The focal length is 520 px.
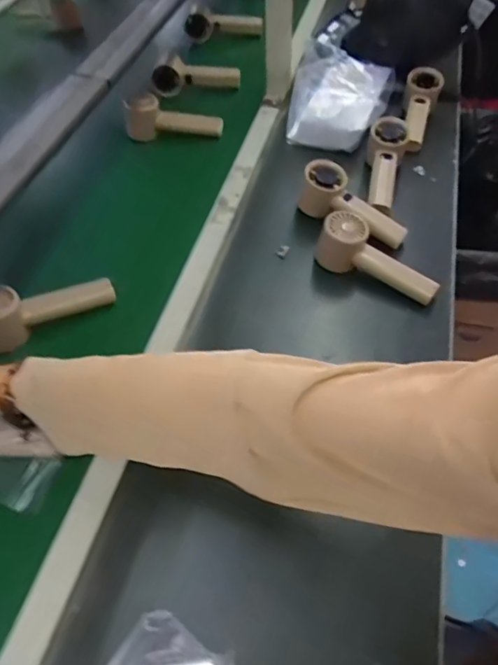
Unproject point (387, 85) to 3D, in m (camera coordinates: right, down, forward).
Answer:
(0.234, -0.415, 0.868)

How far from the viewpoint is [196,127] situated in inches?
33.03

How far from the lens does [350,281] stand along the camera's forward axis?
66.1cm

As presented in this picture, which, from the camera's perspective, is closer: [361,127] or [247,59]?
[361,127]

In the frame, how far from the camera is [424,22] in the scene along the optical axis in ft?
2.828

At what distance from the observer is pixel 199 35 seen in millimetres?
1046

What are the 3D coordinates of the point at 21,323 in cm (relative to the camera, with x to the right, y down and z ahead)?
(-26.0, -1.1, 58.9)

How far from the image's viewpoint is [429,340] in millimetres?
624

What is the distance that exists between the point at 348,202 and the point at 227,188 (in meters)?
0.184

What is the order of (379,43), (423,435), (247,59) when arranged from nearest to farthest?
(423,435), (379,43), (247,59)

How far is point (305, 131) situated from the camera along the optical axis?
0.793 m

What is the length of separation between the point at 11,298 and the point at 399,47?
758mm

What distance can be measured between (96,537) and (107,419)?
11.6 cm

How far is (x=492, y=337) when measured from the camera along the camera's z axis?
100.8 cm

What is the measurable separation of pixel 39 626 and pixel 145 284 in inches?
25.49

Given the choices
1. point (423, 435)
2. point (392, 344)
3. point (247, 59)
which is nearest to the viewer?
point (423, 435)

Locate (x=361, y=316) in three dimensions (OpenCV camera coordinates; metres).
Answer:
(0.143, -0.021, 0.654)

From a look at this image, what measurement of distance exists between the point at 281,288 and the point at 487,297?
459 mm

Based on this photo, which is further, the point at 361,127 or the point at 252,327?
the point at 361,127

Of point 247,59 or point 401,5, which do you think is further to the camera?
point 247,59

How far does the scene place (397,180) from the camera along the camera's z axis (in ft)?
2.550

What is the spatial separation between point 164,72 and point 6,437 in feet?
2.273

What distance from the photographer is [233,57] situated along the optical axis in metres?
1.075
